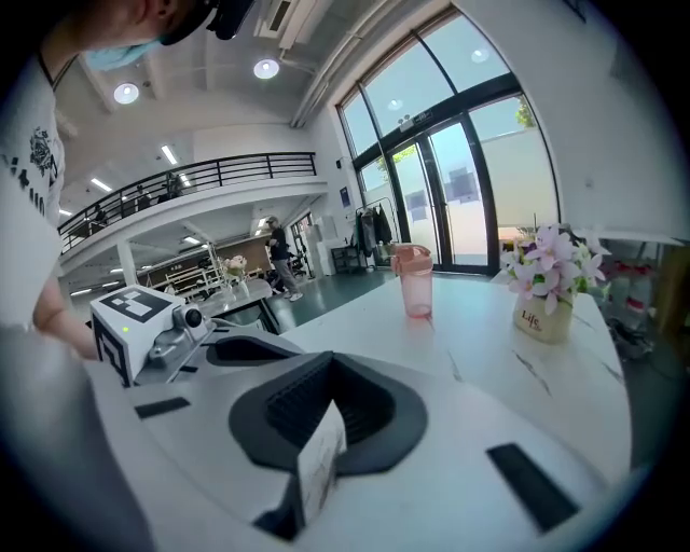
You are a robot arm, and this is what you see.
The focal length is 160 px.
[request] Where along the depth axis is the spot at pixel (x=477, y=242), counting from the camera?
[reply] ~77.2in.
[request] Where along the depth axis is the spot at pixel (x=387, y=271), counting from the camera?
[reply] ~136.7in.
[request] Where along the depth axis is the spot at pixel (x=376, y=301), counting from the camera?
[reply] ~21.1in.
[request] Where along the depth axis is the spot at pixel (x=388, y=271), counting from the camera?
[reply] ~135.6in.
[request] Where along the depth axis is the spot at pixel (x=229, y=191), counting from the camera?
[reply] ~114.9in.
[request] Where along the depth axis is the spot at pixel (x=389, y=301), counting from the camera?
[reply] ~20.0in.
